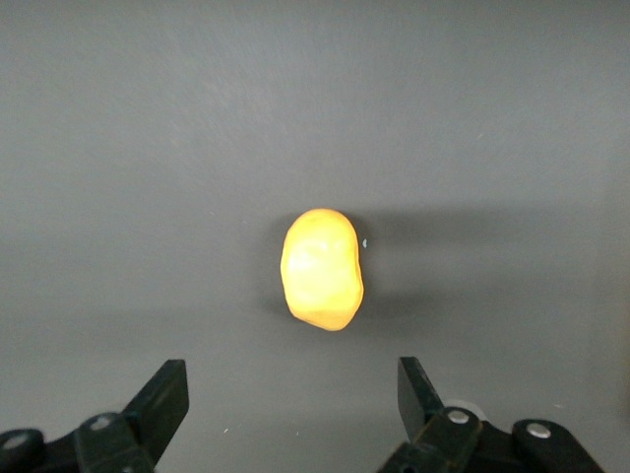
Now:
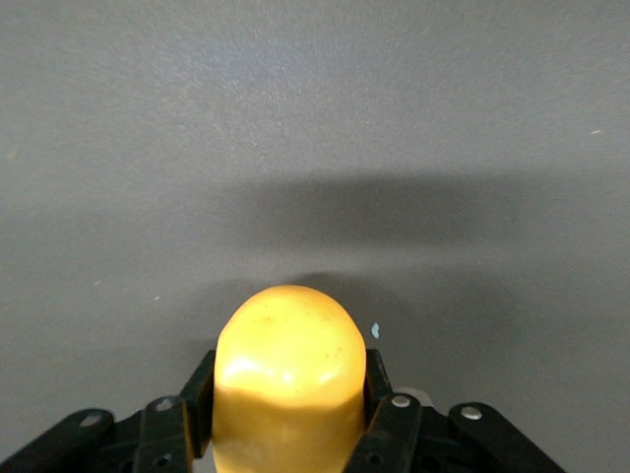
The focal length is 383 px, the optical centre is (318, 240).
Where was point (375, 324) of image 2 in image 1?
[365, 239]
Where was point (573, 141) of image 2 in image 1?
[469, 140]
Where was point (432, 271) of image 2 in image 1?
[396, 208]
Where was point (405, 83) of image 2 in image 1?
[381, 108]
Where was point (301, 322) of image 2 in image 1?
[328, 223]
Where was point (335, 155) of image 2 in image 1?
[345, 145]
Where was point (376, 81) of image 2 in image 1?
[367, 107]
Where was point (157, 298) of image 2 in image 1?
[246, 221]
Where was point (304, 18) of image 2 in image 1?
[331, 75]
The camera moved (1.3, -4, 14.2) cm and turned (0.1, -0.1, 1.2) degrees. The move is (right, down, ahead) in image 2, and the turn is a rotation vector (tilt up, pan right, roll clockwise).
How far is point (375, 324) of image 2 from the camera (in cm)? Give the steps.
In image 1: (365, 239)
Lens distortion: small
Corrected for the turn = (365, 239) rotated by (-0.1, 0.1, -1.2) degrees = (366, 239)
Parallax in y = 239 − 324 = -85 px
Pixels from centre = 239 − 240 = -1 px
Depth = (focal length × move down − pixels from centre × move ahead) ÷ parallax = (383 × (-4) − (-1) × 14.2) ÷ (-85) = (-1532 − (-14.2)) ÷ (-85) = -1517.8 ÷ (-85) = 17.9 cm
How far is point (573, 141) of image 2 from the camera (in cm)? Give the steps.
In image 1: (469, 140)
Lens distortion: small
Corrected for the turn = (469, 140) rotated by (-0.1, 0.1, -1.2) degrees = (468, 137)
Parallax in x = 468 − 573 = -105 px
Pixels from centre = 468 − 318 = 150 px
Depth = (focal length × move right − pixels from centre × move ahead) ÷ parallax = (383 × 1.3 − 150 × 14.2) ÷ (-105) = (497.9 − 2130) ÷ (-105) = -1632.1 ÷ (-105) = 15.5 cm
